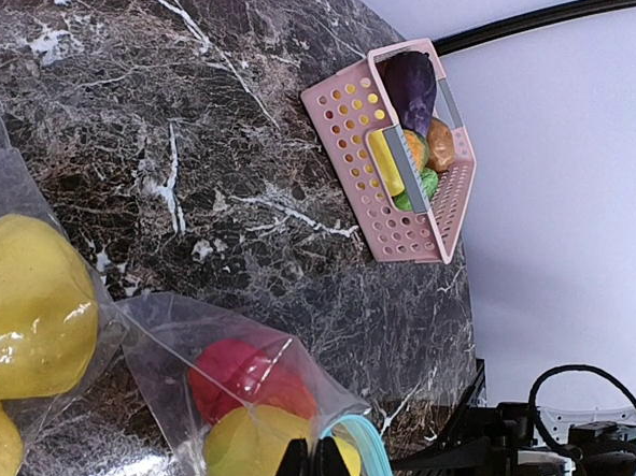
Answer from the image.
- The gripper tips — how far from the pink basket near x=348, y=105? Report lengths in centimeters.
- It's 27.9 centimeters.
